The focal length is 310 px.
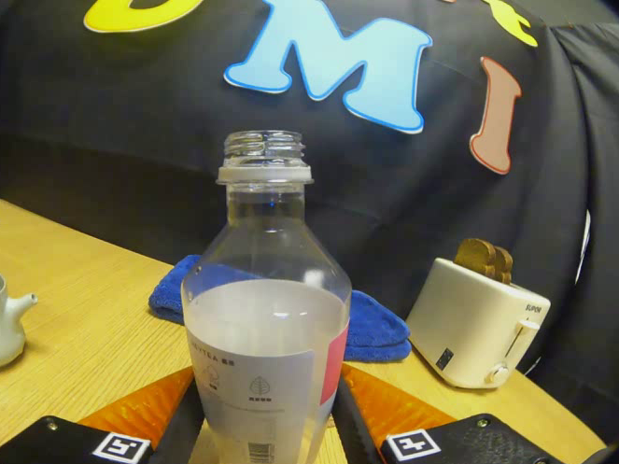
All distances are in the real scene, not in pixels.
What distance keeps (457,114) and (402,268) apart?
1.213 feet

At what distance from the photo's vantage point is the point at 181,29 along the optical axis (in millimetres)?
386

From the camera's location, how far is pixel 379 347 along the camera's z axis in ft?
1.15

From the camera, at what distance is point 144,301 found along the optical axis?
1.029ft

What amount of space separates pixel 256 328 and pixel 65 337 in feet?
0.78

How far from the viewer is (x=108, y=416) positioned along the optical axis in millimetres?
65

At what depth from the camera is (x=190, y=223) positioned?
17.81 inches

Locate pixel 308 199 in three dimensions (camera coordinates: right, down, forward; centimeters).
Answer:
(-0.1, -6.0, 47.6)

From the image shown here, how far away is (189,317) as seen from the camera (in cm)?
8.4

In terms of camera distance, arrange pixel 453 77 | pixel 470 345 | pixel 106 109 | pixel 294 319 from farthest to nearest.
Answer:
1. pixel 453 77
2. pixel 106 109
3. pixel 470 345
4. pixel 294 319

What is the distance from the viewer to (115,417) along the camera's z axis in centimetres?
6.6

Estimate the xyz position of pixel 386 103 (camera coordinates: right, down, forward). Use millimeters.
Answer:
(146, -261, 475)

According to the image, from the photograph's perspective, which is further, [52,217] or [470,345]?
[52,217]

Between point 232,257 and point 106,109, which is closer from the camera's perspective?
point 232,257

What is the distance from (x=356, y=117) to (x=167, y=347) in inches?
18.57

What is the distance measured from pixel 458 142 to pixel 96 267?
0.69m

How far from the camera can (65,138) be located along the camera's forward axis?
386 mm

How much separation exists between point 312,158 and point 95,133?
1.282 feet

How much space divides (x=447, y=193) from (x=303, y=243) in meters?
0.51

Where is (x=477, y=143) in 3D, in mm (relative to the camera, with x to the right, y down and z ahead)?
(360, -209, 524)

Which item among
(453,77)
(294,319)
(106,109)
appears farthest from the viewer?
(453,77)

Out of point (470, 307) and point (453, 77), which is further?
point (453, 77)

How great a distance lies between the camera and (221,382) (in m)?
0.08
